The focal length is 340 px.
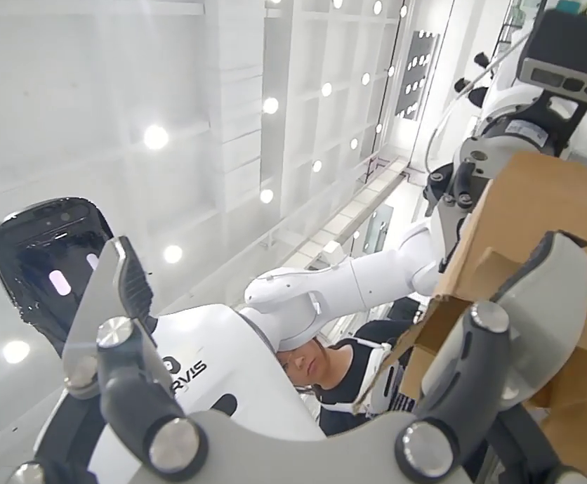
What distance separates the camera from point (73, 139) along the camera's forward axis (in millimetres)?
3505

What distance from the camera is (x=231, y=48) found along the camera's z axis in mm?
4040

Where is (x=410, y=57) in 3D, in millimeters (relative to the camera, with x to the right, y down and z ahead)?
(2218, -3539, 5973)

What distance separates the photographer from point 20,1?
274.7cm

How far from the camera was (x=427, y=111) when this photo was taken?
5863 millimetres

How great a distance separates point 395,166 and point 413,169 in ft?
1.289

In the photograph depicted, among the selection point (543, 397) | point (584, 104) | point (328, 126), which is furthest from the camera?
point (328, 126)

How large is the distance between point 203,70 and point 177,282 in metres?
2.882

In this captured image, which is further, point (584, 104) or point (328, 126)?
point (328, 126)

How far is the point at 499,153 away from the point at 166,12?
452.9cm

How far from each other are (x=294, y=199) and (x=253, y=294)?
5379mm

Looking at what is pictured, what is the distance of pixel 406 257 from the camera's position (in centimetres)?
51.8

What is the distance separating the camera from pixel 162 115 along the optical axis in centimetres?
401.6

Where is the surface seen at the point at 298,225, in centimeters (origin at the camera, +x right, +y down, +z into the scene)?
(7.4, -32.3, 619.3)

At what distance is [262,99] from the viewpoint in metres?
4.746

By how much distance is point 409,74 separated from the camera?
6.063m

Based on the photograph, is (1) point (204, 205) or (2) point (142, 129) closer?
(2) point (142, 129)

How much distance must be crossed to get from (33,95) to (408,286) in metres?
3.990

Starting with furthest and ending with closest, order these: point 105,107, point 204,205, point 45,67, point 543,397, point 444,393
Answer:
point 204,205, point 105,107, point 45,67, point 543,397, point 444,393

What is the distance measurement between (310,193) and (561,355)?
6.139 metres

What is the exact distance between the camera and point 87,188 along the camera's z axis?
374.6cm

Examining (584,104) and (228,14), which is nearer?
(584,104)

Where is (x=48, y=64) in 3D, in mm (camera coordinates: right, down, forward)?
(-2365, -1688, 3115)
